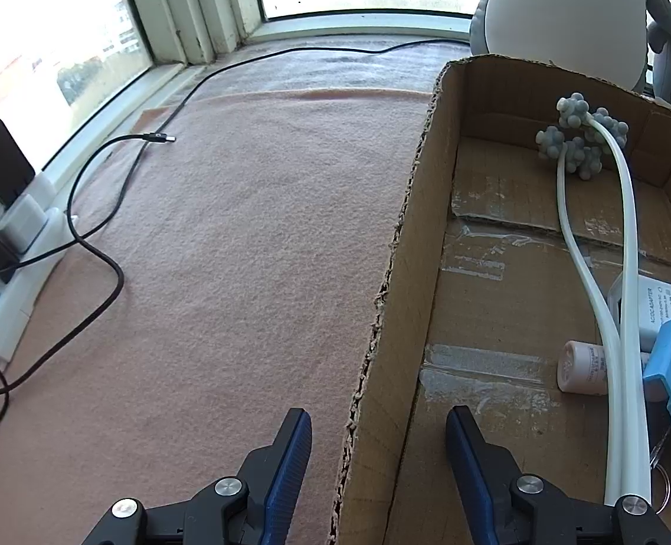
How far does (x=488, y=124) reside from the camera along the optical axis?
0.21 metres

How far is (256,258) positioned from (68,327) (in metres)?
0.13

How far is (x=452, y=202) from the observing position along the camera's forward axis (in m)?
0.18

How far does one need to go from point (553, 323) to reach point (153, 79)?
0.48 meters

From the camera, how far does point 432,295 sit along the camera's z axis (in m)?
0.15

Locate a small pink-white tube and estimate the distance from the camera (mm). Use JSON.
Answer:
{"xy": [584, 368], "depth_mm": 106}

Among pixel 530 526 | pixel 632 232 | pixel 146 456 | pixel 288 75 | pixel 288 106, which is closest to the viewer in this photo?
pixel 530 526

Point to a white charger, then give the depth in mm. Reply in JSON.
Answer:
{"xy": [667, 309], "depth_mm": 106}

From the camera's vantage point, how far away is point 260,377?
14.8 centimetres

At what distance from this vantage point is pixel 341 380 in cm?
14.1

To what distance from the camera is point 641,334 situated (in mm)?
104

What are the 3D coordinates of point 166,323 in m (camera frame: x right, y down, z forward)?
(-0.088, 0.023, 0.173)

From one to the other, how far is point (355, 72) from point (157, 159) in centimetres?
19.4

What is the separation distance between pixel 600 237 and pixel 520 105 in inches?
3.75

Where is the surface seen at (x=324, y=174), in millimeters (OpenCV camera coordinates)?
(-8, -60, 217)

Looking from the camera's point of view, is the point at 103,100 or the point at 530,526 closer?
the point at 530,526

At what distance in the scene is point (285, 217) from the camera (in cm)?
20.1

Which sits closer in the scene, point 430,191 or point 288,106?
point 430,191

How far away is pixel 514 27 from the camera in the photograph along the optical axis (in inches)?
9.22
